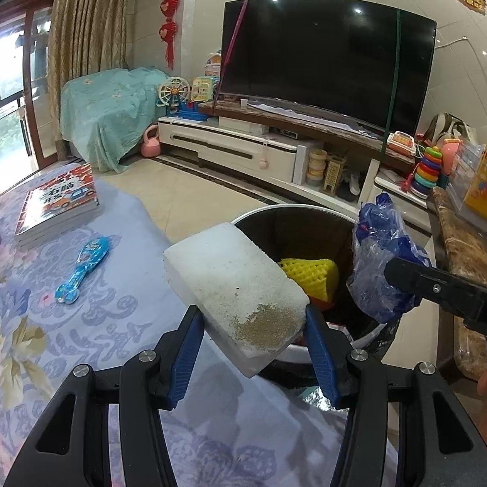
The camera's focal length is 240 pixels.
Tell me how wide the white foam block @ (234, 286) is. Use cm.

4.4

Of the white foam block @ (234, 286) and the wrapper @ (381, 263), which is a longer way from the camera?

wrapper

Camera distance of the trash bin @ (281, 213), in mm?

305

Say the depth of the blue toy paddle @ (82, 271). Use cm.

22.0

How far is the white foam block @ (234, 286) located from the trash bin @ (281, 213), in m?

0.211

